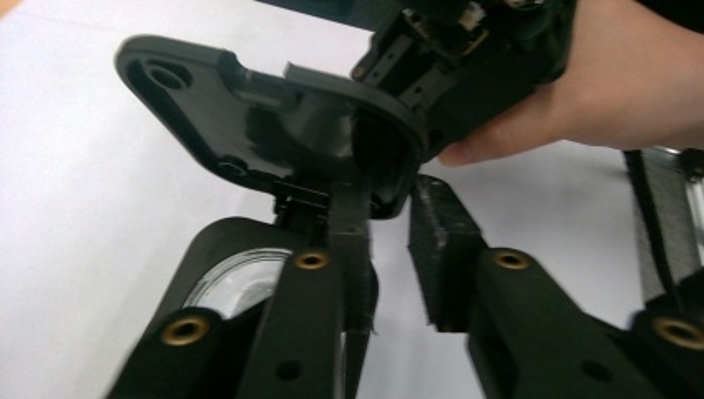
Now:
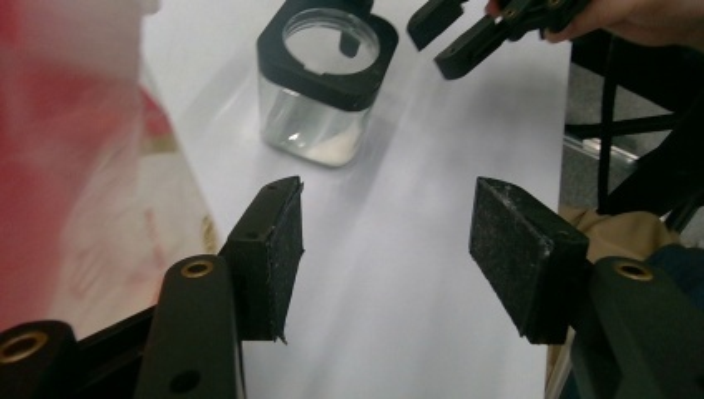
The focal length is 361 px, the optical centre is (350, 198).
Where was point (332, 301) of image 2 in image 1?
out of view
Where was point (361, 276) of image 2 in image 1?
out of view
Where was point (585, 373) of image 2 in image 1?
on the gripper
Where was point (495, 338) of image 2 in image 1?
out of view
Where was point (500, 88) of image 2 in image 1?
[539, 220]
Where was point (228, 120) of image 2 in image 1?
hidden
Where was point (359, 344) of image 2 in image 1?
out of view
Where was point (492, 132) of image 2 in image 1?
hidden
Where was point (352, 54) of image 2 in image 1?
hidden
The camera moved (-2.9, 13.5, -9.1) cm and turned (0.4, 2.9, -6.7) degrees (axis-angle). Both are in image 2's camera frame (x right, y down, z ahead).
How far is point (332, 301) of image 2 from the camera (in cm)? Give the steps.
Match in image 1: out of view, so can't triangulate
Estimated depth ≈ 22.1 cm
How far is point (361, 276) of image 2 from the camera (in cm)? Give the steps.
Match in image 1: out of view, so can't triangulate
Estimated depth ≈ 23.1 cm
